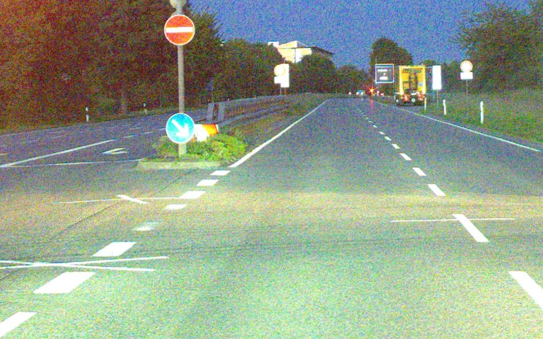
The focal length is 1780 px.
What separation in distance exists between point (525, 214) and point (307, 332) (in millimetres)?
11111

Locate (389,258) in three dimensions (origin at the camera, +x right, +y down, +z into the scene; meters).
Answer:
(1.07, 0.81, 16.17)

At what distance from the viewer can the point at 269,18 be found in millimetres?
35232

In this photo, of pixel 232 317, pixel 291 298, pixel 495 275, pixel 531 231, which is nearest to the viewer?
pixel 232 317

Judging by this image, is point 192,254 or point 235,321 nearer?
point 235,321

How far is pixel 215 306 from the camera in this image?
12.7 m

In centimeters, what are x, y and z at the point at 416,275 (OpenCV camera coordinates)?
(120, 87, 1468)

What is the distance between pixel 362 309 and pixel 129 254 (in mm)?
4635

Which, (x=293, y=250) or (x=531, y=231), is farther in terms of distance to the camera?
(x=531, y=231)

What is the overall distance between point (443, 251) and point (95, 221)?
537cm

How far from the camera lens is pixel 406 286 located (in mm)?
13775

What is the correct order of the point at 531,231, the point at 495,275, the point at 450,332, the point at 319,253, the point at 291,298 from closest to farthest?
1. the point at 450,332
2. the point at 291,298
3. the point at 495,275
4. the point at 319,253
5. the point at 531,231

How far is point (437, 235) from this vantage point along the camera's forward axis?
18.7 m

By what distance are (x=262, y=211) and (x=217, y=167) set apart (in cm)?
1101

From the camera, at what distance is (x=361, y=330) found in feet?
37.3

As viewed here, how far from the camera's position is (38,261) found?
16.0 m

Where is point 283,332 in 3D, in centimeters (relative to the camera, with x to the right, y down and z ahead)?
(8, 102, 1121)

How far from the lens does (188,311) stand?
40.9 ft

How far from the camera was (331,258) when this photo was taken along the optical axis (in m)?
16.2

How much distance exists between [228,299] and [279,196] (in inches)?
497

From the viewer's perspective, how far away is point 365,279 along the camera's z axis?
14.4 metres

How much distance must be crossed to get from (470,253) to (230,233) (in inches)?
134

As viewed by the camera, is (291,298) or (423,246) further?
(423,246)
